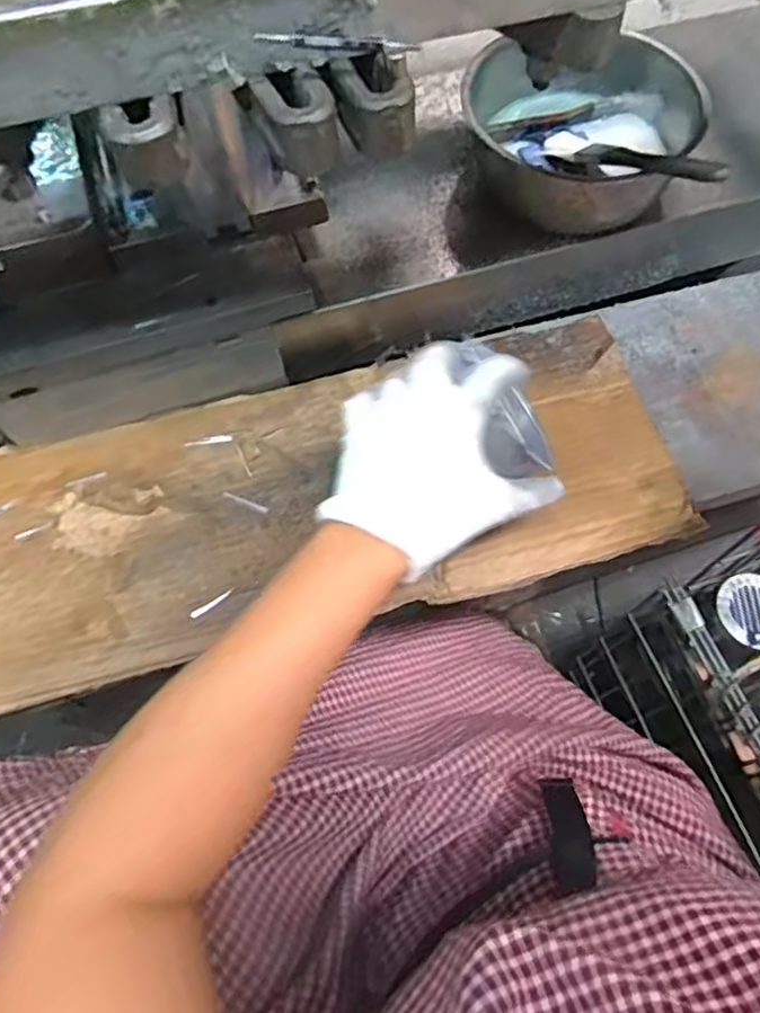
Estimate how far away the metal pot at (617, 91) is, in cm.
58.7
